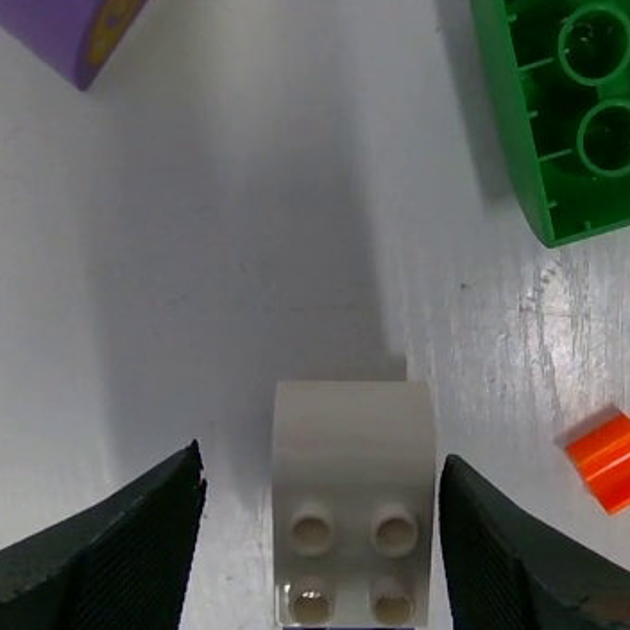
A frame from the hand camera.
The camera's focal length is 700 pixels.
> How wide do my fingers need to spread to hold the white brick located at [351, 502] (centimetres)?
3.1
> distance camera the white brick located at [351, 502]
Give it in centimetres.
13.5
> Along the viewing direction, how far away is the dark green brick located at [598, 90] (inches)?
4.8
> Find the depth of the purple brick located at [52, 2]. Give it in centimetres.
11.9
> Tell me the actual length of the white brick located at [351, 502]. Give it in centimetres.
4.9
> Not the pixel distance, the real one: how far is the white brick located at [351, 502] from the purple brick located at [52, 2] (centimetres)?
10.3
